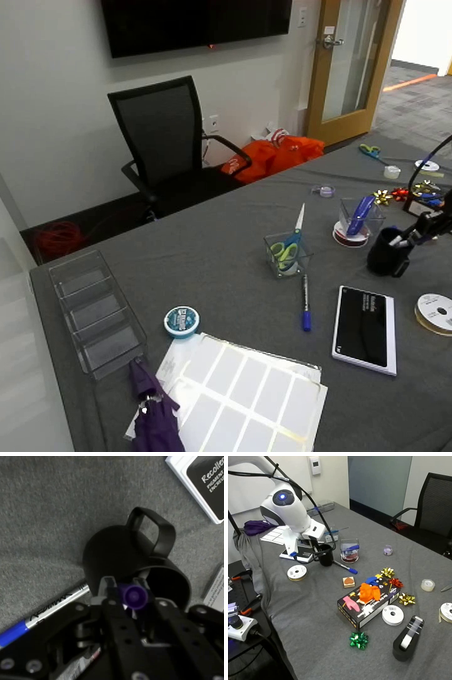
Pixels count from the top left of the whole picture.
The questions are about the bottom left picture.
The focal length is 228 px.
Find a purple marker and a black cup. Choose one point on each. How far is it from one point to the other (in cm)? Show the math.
Purple marker: at (135, 596), depth: about 15.1 cm
Black cup: at (114, 549), depth: about 22.0 cm
Difference in the image plane: about 3.7 cm
Depth difference = 22.0 - 15.1 = 6.9 cm
Straight-line distance = sqrt(difference in the image plane^2 + depth difference^2) = sqrt(3.7^2 + 6.9^2) = 7.8 cm
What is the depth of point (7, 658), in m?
0.084
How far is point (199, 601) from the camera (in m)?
0.419
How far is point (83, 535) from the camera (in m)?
0.267
